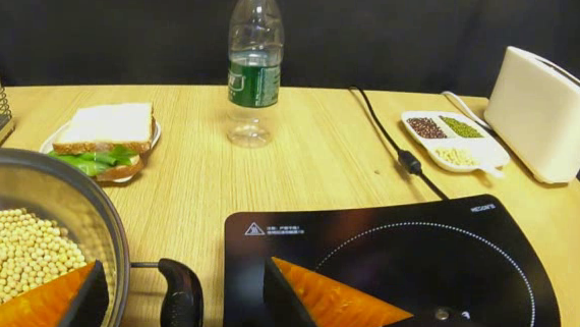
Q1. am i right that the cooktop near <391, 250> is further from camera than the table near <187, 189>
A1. nope

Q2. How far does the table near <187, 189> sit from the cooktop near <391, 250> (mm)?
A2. 206 mm

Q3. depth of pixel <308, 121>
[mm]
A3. 465 mm

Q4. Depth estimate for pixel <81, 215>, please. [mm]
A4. 195 mm

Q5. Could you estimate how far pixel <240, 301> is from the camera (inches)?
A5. 7.3 in

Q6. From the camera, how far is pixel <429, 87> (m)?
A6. 0.670 m

